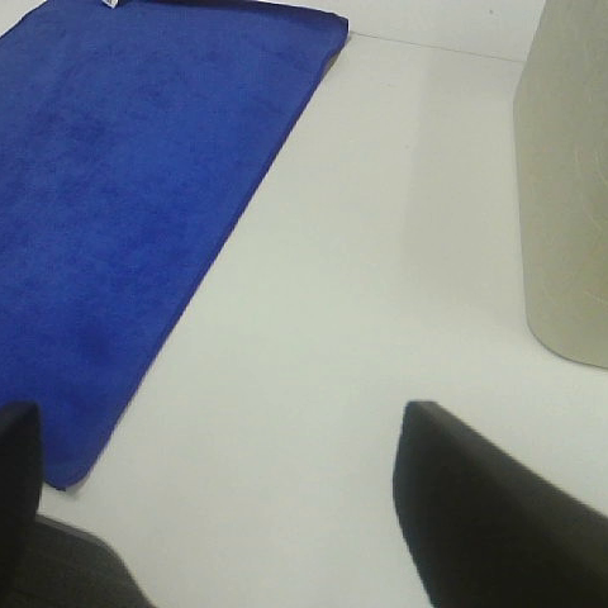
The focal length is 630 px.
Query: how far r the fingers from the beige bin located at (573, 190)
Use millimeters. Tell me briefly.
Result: Right now, the beige bin located at (573, 190) is 345 millimeters from the gripper tips.
